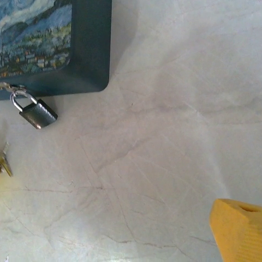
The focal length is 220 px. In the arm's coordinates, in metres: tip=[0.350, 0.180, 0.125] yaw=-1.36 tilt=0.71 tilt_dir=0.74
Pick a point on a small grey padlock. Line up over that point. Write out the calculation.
Small grey padlock: at (37, 114)
Spot straight below the gripper: (152, 185)
Gap right in the picture ≈ -0.111 m
Gap up in the picture ≈ 0.073 m
Picture right, in the arm's axes = (cos(yaw), sin(yaw)) = (cos(-1.36), sin(-1.36)) = (0.209, -0.978)
Picture up, in the arm's axes = (-sin(yaw), cos(yaw)) = (0.978, 0.209)
Move = gap right × picture right + gap up × picture up = -0.111 × (0.209, -0.978) + 0.073 × (0.978, 0.209) = (0.048, 0.124) m
Goal = tip + move = (0.350, 0.180) + (0.048, 0.124) = (0.398, 0.304) m
Distance to move = √(0.048² + 0.124²) = 0.133 m
Already lined up (within 0.02 m)? 0.133 ≥ 0.02, so no
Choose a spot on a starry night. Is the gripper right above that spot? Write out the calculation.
Starry night: at (10, 44)
Spot straight below the gripper: (152, 185)
Gap right in the picture ≈ -0.098 m
Gap up in the picture ≈ 0.121 m
Picture right, in the arm's axes = (cos(yaw), sin(yaw)) = (cos(-1.36), sin(-1.36)) = (0.209, -0.978)
Picture up, in the arm's axes = (-sin(yaw), cos(yaw)) = (0.978, 0.209)
Move = gap right × picture right + gap up × picture up = -0.098 × (0.209, -0.978) + 0.121 × (0.978, 0.209) = (0.098, 0.121) m
Goal = tip + move = (0.350, 0.180) + (0.098, 0.121) = (0.448, 0.301) m
Distance to move = √(0.098² + 0.121²) = 0.156 m
Lined up (within 0.02 m)? 0.156 ≥ 0.02, so no
